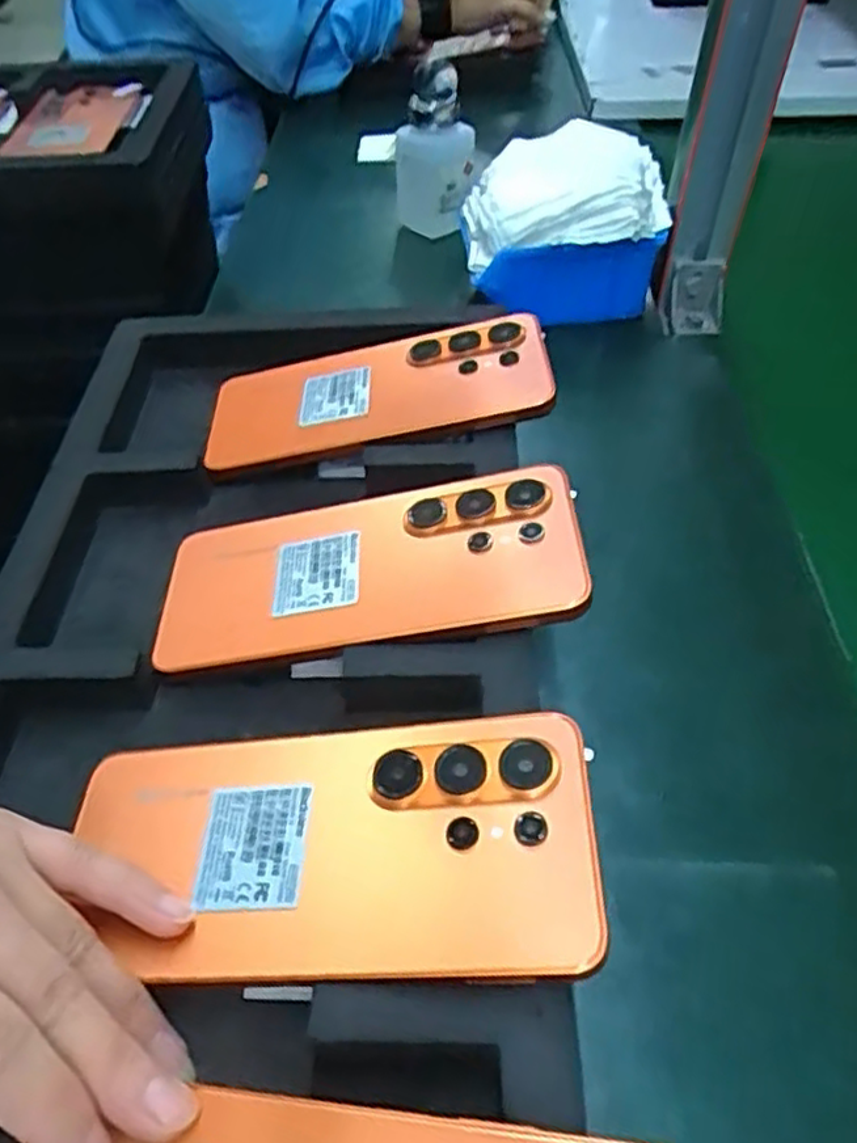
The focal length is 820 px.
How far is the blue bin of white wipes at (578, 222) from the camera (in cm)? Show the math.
Edge pixels: (460, 222), (671, 222)
Real size across the view ≈ 15.4 cm
Apparent size = 671 - 460 = 211 px
Depth = focal length × real size / apparent size = 820 × 15.4 / 211 = 59.8 cm
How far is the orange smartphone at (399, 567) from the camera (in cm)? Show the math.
Edge pixels: (159, 617), (581, 535)
Real size across the view ≈ 17.1 cm
Apparent size = √((581 - 159)² + (617 - 535)²) = 430 px
Depth = focal length × real size / apparent size = 820 × 17.1 / 430 = 32.6 cm
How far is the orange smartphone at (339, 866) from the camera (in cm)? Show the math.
Edge pixels: (88, 916), (600, 869)
Real size across the view ≈ 15.8 cm
Apparent size = √((600 - 88)² + (916 - 869)²) = 514 px
Depth = focal length × real size / apparent size = 820 × 15.8 / 514 = 25.2 cm
